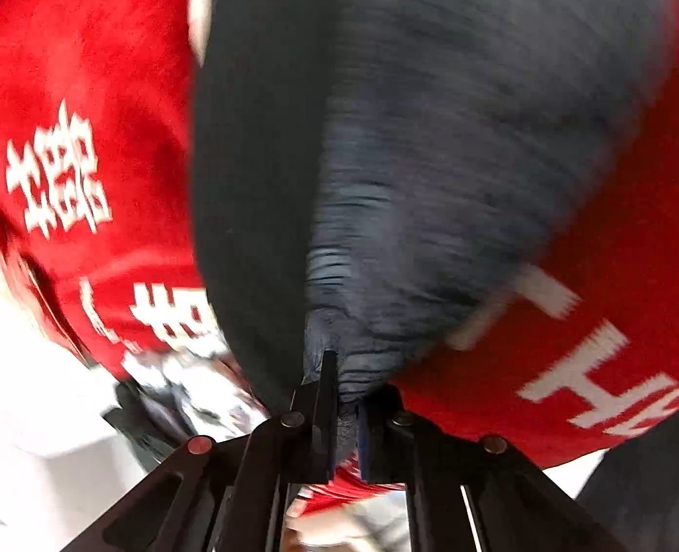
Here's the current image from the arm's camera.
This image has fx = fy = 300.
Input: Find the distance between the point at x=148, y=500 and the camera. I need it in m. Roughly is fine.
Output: 0.04 m
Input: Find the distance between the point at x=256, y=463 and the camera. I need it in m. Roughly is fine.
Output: 0.06 m
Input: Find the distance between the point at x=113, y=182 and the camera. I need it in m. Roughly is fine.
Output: 0.36 m
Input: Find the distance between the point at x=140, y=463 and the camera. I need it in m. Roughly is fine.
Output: 0.67 m
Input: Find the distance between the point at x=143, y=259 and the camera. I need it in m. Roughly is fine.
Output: 0.52 m
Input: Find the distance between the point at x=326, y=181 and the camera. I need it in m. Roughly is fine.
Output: 0.09 m
